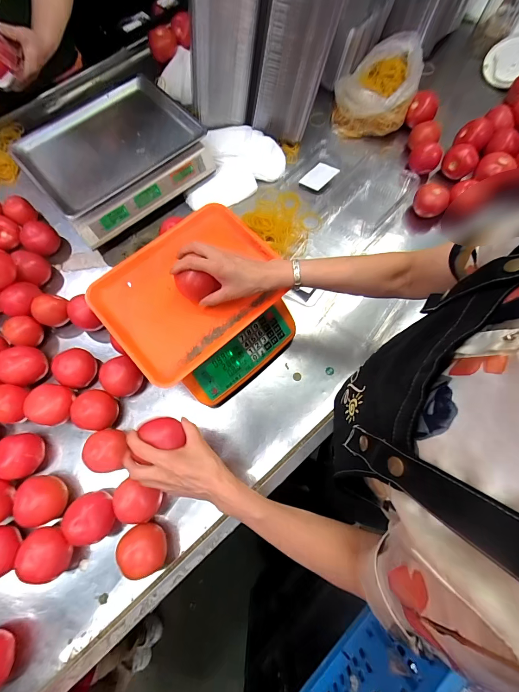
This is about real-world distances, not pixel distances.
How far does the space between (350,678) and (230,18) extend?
1.106 metres

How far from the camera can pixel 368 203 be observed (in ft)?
2.418

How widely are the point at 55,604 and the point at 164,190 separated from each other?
0.789 metres

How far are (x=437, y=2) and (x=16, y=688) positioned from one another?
152.8 centimetres

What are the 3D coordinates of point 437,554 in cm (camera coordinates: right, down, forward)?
(11.2, 13.1, 19.7)

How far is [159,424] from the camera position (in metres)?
0.457

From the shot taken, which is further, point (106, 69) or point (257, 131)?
point (106, 69)

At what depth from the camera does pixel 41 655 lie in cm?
48.1

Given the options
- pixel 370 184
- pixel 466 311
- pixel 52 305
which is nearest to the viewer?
pixel 466 311

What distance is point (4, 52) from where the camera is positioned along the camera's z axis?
599mm

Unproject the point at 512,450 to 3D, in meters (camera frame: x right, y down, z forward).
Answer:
(0.153, 0.063, 0.189)

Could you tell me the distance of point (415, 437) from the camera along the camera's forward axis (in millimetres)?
248

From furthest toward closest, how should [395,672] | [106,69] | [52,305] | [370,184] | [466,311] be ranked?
[106,69], [370,184], [52,305], [395,672], [466,311]

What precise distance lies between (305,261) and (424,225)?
1.402ft

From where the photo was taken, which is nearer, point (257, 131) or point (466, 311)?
point (466, 311)

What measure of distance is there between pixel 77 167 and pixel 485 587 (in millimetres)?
866

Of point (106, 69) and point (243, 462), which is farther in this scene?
point (106, 69)

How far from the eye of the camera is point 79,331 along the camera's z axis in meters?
0.647

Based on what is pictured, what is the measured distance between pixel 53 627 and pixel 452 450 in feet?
2.140

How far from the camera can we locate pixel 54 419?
550 mm

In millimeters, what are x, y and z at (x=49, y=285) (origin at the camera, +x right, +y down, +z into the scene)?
(-457, -132, 683)

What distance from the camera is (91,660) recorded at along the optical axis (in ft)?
1.484

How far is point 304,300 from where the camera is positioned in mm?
673
